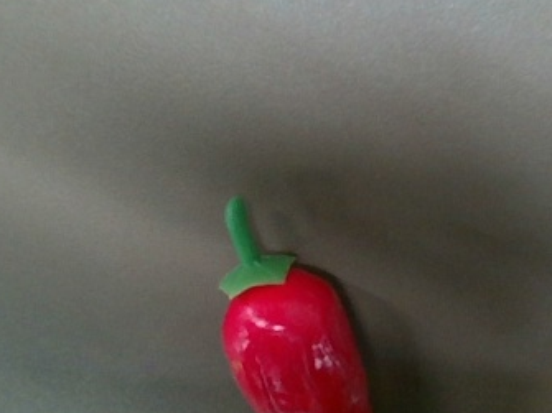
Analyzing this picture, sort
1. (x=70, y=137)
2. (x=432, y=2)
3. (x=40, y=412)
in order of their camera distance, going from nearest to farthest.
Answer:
1. (x=432, y=2)
2. (x=70, y=137)
3. (x=40, y=412)

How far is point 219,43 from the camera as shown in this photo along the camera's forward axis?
153 mm

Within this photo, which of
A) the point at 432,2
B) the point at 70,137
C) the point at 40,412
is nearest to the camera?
the point at 432,2

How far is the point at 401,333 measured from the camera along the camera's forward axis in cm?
17.1

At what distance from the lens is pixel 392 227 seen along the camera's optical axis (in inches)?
6.38

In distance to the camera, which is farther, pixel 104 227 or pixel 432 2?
pixel 104 227

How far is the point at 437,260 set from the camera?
0.536ft

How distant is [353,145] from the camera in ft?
0.52

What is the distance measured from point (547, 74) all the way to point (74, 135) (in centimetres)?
11.6

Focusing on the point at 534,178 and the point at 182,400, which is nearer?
the point at 534,178

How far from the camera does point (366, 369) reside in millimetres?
176

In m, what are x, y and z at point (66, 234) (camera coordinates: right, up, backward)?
(-0.055, -0.008, -0.173)

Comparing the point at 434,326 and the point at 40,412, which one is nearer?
the point at 434,326

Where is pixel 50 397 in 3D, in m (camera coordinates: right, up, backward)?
(-0.066, -0.056, -0.190)

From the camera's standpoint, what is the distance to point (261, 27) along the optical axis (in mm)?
151

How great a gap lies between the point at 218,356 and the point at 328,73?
0.08 m

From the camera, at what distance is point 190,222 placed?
0.17 meters

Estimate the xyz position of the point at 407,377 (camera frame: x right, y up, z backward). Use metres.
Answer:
(0.037, -0.048, -0.175)

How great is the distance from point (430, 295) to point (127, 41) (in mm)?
99

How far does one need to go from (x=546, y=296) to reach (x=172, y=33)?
0.12 m

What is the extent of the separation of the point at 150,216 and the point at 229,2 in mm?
57

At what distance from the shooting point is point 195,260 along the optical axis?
171mm

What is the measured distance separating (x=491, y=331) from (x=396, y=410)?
1.42 inches
